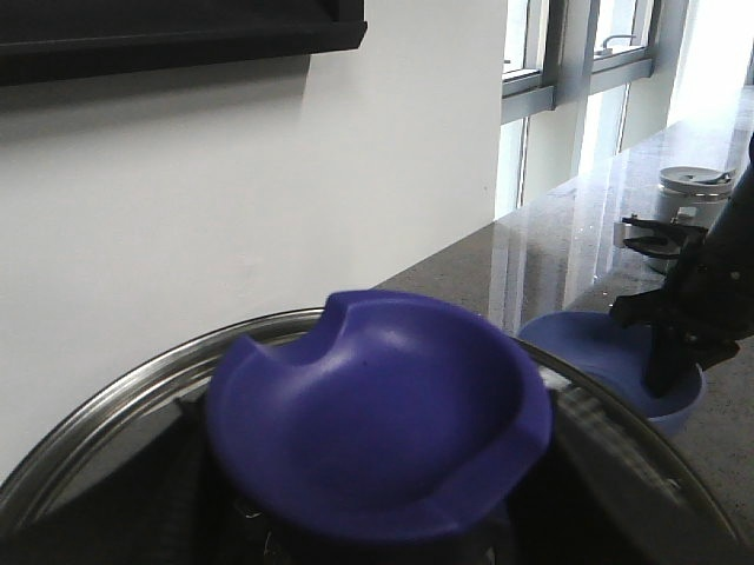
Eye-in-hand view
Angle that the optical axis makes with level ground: 28 degrees
